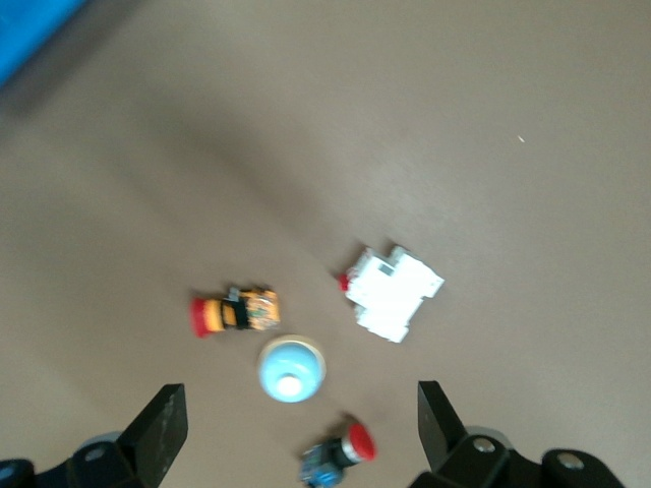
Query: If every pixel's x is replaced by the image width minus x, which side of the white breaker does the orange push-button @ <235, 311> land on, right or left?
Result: Right.
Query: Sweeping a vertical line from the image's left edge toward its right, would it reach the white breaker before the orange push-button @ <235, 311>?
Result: No.
